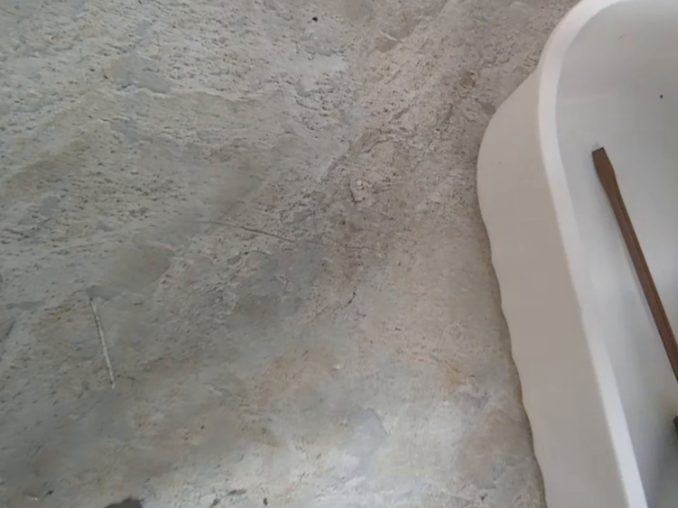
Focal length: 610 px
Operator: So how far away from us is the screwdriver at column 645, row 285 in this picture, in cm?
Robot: 23.3 centimetres
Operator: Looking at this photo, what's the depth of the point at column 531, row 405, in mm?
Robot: 210 millimetres
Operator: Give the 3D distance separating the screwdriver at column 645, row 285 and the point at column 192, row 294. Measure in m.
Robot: 0.170 metres
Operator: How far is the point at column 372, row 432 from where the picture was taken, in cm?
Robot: 20.9 centimetres
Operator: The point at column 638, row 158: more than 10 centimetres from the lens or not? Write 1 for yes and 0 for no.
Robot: 1
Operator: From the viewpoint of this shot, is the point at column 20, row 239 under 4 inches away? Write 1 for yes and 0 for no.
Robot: 0
